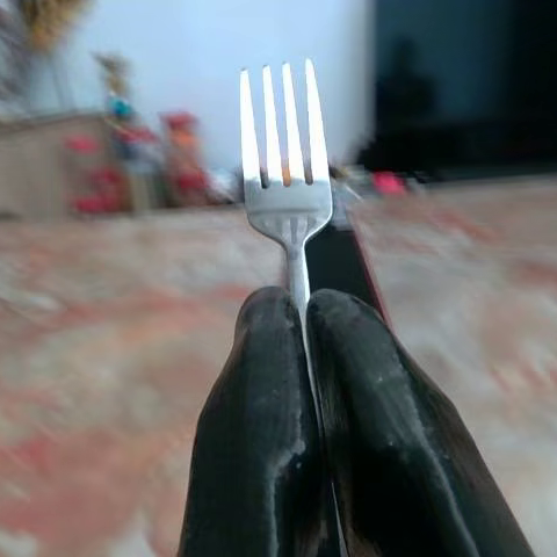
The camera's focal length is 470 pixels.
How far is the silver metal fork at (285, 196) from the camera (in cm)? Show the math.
True span ≈ 2.3 cm
Edges: (245, 201), (330, 192)
Apparent span = sqrt((330 - 245)^2 + (201 - 192)^2) = 85 px
Distance from the camera = focal length * true span / apparent span = 470 * 2.3 / 85 = 12.7 cm
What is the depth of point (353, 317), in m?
0.078
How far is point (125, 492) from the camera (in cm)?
24.1
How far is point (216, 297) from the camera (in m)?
0.434
